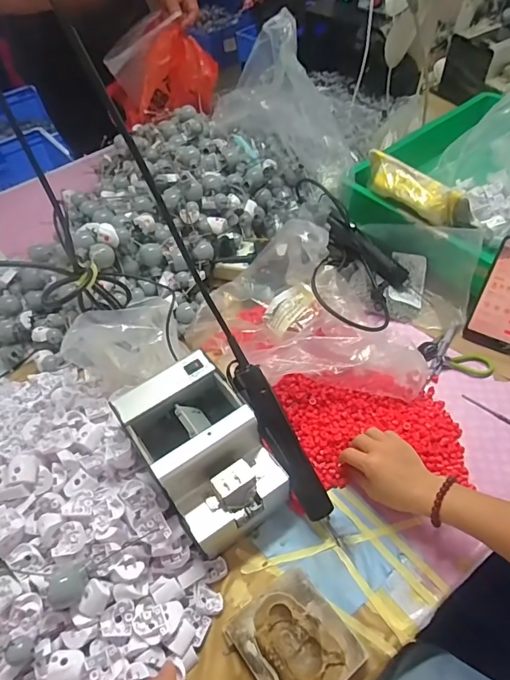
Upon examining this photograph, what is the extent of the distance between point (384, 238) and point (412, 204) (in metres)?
0.079

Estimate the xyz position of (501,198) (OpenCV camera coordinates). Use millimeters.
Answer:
(471, -267, 881)

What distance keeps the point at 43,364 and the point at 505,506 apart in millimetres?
649

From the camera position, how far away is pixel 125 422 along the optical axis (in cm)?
49.7

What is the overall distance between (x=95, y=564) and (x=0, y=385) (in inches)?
14.13

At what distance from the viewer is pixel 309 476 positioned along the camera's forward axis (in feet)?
1.742

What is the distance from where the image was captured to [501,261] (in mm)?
673

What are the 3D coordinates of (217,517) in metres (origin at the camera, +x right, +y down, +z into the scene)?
(-0.041, 0.197, 0.486)

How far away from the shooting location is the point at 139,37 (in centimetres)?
111.8

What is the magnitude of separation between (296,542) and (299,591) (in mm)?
65

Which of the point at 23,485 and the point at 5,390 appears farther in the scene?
the point at 5,390

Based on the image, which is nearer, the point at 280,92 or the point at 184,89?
the point at 280,92

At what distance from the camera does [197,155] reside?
34.80 inches

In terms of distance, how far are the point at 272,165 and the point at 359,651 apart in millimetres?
812

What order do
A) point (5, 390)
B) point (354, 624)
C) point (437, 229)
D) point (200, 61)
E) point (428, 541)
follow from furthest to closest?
1. point (200, 61)
2. point (437, 229)
3. point (5, 390)
4. point (428, 541)
5. point (354, 624)

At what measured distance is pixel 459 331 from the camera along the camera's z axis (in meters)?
0.728

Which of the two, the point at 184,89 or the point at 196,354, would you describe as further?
the point at 184,89

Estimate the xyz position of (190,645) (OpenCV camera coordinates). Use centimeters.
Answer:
(-7.0, 33.3, 47.0)

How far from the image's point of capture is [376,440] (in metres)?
0.550

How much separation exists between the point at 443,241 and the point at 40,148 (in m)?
1.438

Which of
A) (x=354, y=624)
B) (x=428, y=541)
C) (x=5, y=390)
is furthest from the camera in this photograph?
(x=5, y=390)

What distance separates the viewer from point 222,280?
0.852 metres

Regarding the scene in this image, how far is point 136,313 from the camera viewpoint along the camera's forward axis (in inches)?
23.21
